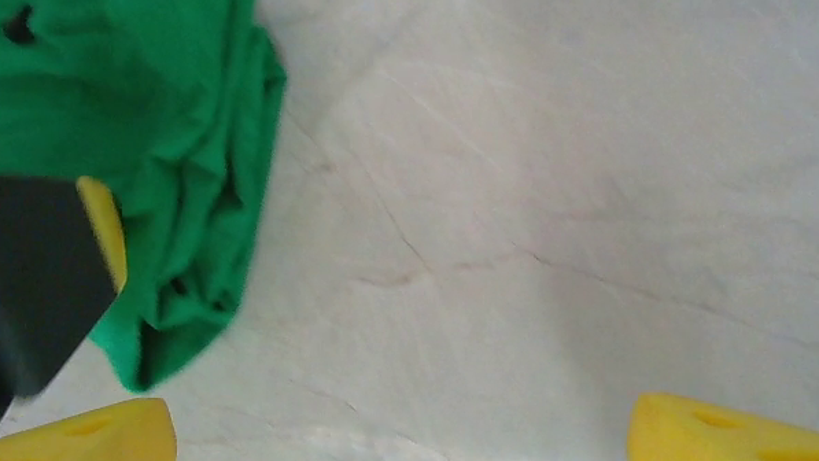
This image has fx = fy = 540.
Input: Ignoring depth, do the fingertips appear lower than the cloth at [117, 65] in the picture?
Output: yes
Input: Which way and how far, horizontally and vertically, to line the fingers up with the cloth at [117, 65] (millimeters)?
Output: left 105, up 36
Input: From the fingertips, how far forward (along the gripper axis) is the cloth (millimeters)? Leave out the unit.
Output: 138
